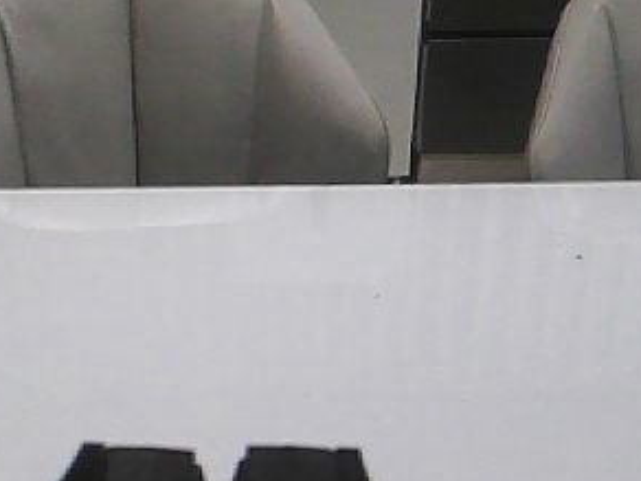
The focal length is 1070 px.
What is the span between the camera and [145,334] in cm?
62.1

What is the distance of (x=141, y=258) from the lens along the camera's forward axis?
29.14 inches

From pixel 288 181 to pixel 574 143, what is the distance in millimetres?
278

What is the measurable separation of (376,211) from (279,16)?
35.2 centimetres

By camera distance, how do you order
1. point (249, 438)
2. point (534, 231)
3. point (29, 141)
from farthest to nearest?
point (29, 141)
point (534, 231)
point (249, 438)

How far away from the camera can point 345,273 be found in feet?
2.38

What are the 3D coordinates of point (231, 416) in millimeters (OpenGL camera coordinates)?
(-44, -87, -530)

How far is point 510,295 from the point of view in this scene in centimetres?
69.4

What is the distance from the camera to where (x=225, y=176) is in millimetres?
1134

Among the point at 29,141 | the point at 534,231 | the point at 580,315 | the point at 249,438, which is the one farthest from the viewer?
the point at 29,141

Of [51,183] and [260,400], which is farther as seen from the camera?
[51,183]

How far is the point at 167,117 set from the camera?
1134 millimetres

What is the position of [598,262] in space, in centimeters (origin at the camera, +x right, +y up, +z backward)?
(18.8, -1.6, -76.0)

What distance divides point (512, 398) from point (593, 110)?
1.829ft

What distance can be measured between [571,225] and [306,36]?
1.310 ft

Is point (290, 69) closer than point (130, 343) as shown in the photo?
No

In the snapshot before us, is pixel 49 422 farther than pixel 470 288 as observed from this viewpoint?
No

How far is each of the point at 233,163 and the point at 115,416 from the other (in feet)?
2.07

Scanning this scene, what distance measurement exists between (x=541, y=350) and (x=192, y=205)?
0.35 m

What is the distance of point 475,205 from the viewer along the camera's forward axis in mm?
879

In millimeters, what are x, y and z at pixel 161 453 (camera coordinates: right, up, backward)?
(-16, -22, -109)

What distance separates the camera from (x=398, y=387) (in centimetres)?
56.6

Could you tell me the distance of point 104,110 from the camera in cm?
111.7
